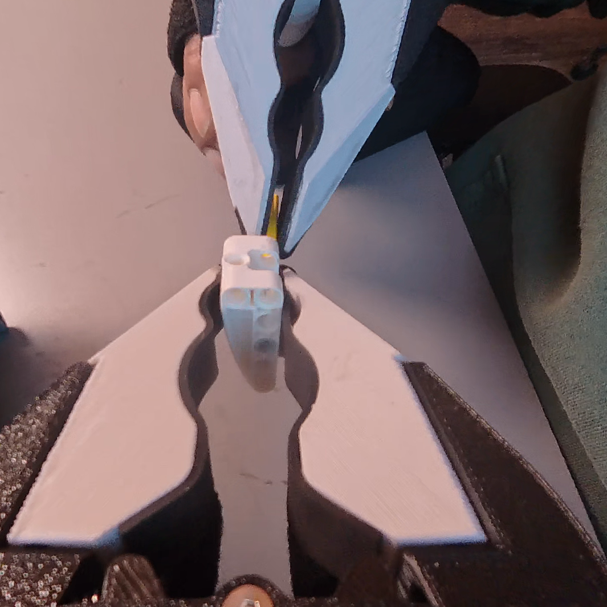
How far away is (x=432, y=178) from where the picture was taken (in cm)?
26.2

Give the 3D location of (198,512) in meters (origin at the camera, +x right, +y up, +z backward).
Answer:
(-0.017, -0.033, -0.070)

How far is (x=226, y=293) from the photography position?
0.116 meters

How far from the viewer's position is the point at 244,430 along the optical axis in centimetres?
17.7

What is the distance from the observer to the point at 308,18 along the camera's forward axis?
181 millimetres

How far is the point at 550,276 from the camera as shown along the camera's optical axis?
0.184 m

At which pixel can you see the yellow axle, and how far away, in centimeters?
(273, 211), 15.5 centimeters

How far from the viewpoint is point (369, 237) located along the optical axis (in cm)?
23.6

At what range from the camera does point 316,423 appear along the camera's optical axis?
0.082 m

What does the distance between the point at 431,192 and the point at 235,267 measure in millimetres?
166

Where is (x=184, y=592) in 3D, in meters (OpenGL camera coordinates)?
(-0.039, -0.095, -0.143)

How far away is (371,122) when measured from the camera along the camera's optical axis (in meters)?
0.154

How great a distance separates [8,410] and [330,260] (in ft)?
0.510
